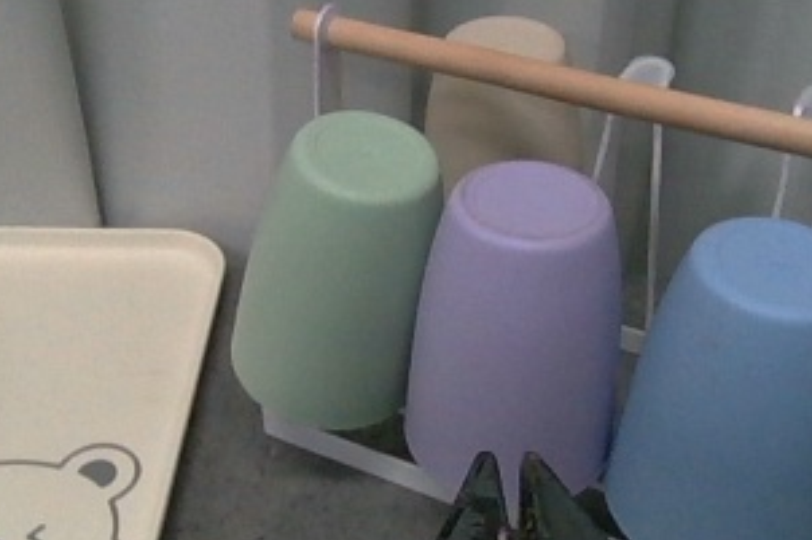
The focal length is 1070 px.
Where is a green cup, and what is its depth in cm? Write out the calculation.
Pixel: (323, 329)
Endpoints: (307, 422), (367, 114)
Size in pixels = sqrt((367 - 307)**2 + (422 - 114)**2) = 314 px
Physical size ~ 12.1 cm
Distance from the camera = focal length * physical size / size in pixels = 1070 * 12.1 / 314 = 41.2 cm
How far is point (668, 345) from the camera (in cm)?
33.2
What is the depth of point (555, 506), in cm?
9.0
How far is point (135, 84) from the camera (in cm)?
55.5
